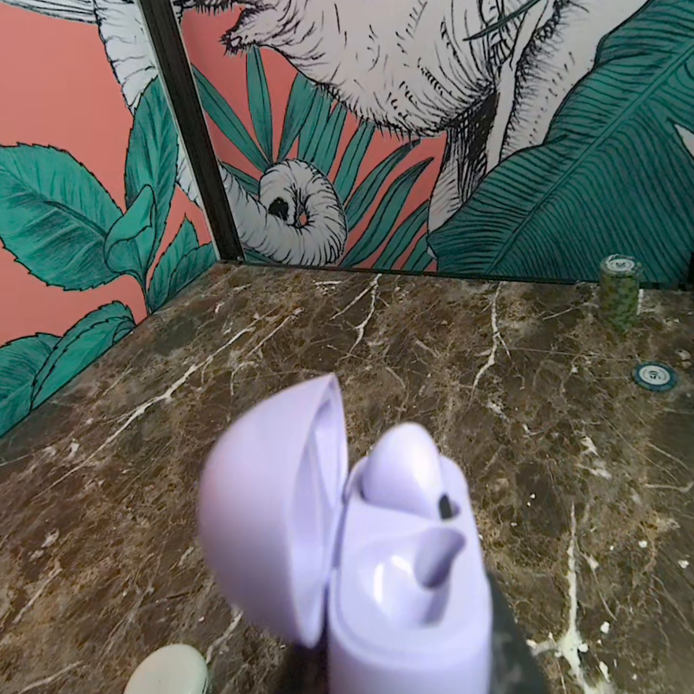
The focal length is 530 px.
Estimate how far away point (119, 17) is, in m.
0.736
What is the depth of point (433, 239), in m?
0.807
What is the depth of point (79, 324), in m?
0.701
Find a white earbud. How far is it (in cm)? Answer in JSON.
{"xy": [400, 474], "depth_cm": 8.0}
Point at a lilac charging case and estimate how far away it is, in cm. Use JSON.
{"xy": [353, 572], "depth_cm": 6.6}
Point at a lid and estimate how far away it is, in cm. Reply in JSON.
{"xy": [275, 466], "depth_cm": 6.7}
